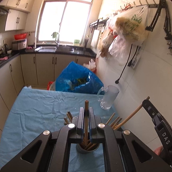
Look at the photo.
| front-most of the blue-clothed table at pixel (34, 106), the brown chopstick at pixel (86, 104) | The brown chopstick. |
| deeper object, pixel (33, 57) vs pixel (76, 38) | Pixel (76, 38). |
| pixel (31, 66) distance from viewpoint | 1.26 meters. |
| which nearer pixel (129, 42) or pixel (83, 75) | Pixel (129, 42). |
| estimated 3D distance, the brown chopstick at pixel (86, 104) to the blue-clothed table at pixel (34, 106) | 0.43 meters. |
